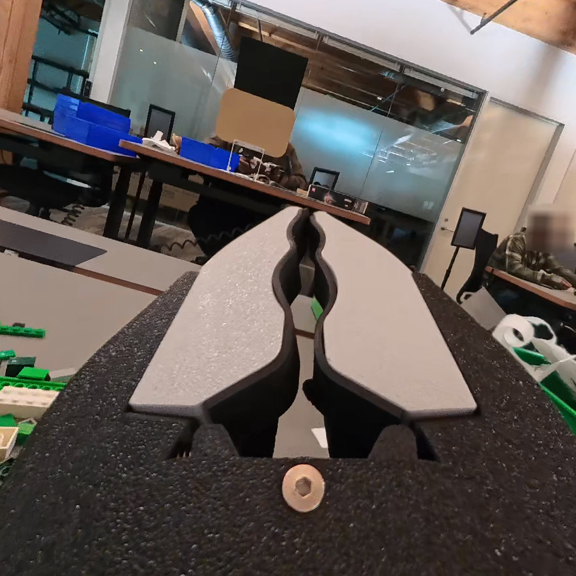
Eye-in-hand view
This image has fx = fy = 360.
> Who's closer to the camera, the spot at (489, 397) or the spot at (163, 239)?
spot at (489, 397)
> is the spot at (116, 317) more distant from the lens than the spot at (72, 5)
no
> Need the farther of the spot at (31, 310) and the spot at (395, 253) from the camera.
spot at (395, 253)
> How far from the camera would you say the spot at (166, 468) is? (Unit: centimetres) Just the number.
5.6
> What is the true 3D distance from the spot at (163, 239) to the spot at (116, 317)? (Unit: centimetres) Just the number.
329.1
